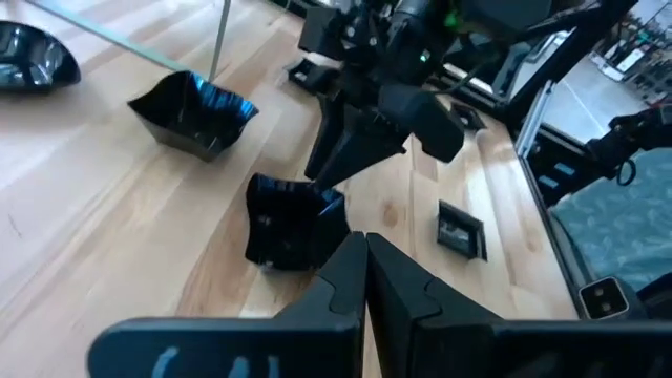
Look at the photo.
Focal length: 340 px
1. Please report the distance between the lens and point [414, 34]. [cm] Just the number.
25.2
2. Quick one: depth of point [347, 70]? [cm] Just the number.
27.5
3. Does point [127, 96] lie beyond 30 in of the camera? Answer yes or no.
No.
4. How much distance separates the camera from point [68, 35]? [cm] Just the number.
34.5
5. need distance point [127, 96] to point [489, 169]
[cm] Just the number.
49.5
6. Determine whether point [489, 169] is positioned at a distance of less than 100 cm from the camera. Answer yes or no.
Yes.
